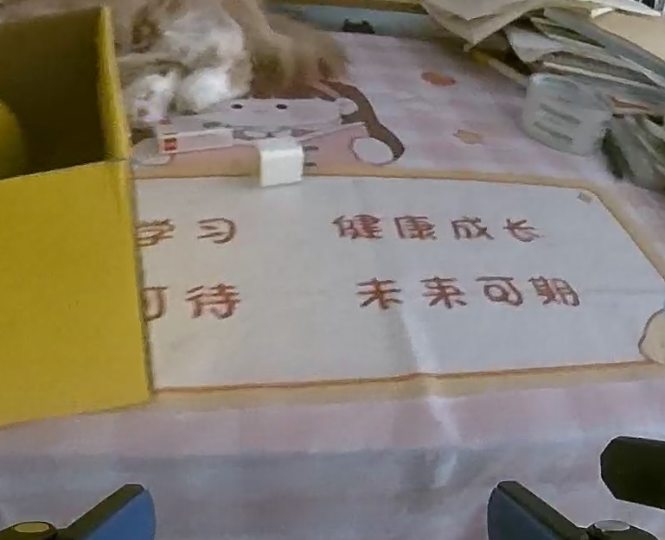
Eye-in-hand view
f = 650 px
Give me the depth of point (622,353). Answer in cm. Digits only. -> 33.2
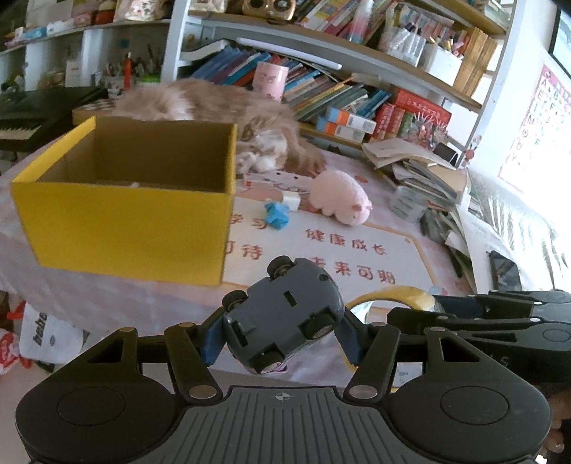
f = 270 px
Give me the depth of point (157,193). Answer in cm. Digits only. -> 20.6
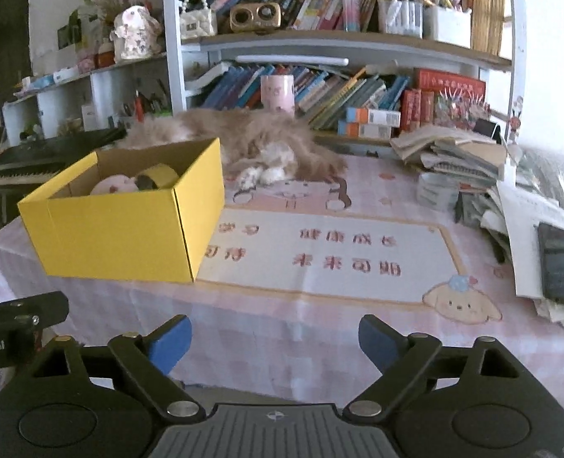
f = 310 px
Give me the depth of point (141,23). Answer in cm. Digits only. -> 71.7
